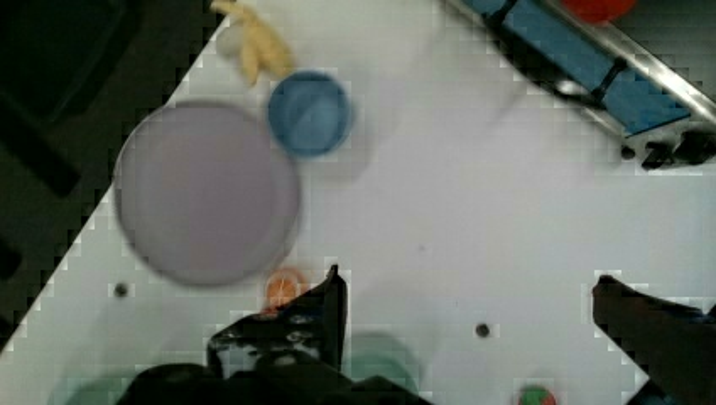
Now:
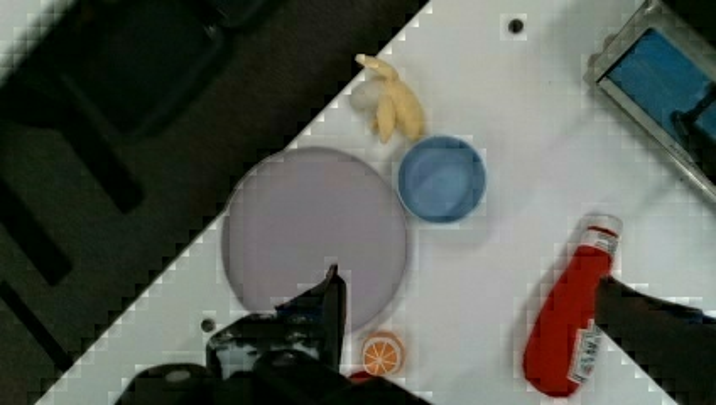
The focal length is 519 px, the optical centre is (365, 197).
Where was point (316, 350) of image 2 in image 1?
on the gripper
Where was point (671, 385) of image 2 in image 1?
on the gripper
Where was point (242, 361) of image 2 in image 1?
on the gripper
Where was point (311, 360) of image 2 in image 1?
on the gripper
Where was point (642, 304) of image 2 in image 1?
on the gripper
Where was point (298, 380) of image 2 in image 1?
on the gripper
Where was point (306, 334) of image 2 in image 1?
on the gripper
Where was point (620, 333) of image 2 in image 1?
on the gripper
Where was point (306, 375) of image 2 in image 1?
on the gripper
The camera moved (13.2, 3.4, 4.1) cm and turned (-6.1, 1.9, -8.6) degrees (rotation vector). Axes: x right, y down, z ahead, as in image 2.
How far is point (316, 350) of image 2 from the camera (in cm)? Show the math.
Match in image 1: it moves with the camera, so can't triangulate
Estimated depth ≈ 11.0 cm
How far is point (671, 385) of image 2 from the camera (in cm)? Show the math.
Match in image 1: it moves with the camera, so can't triangulate
Estimated depth ≈ 12.8 cm
